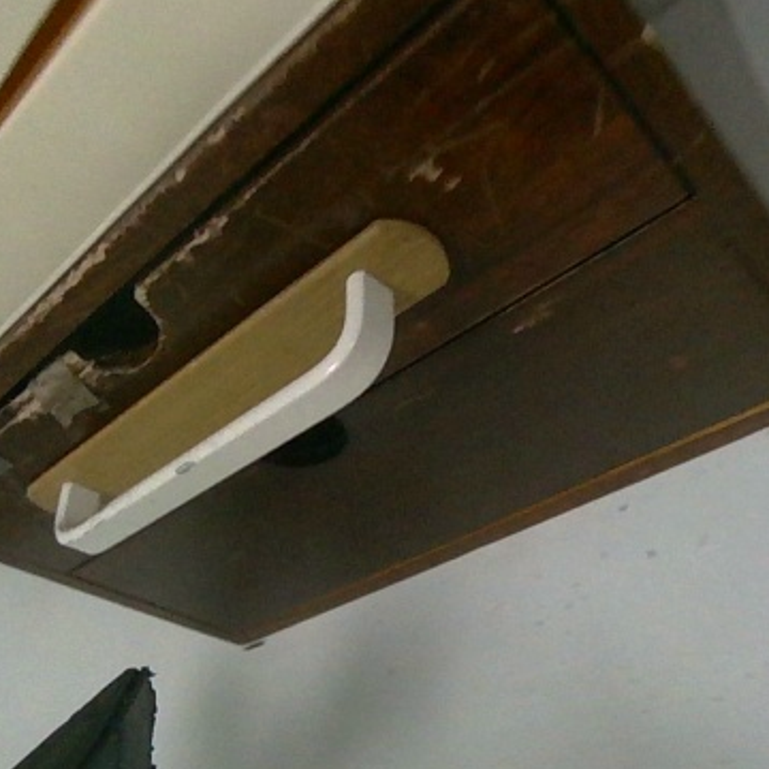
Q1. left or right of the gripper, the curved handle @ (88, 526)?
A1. Left

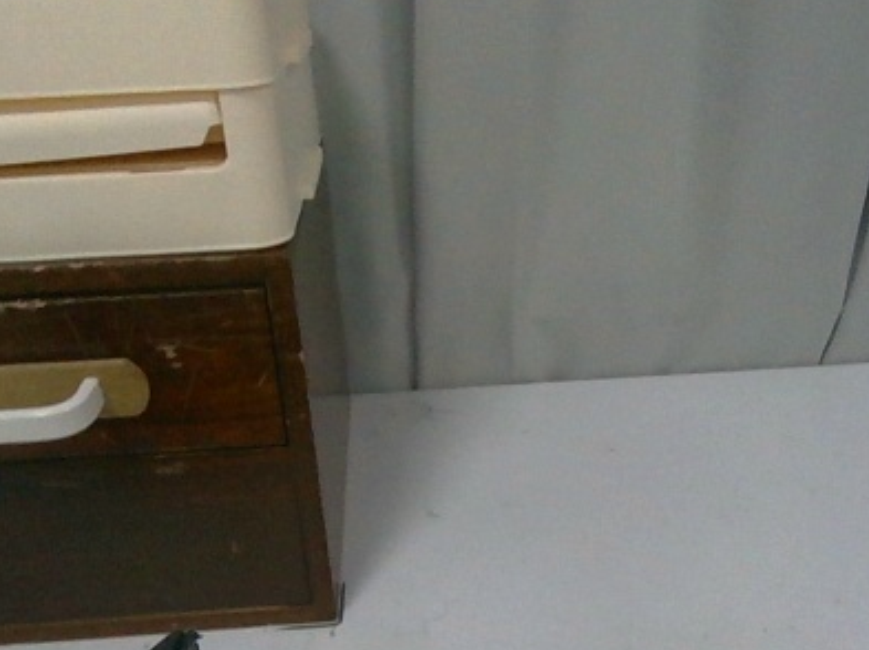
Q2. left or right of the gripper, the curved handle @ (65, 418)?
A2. Left

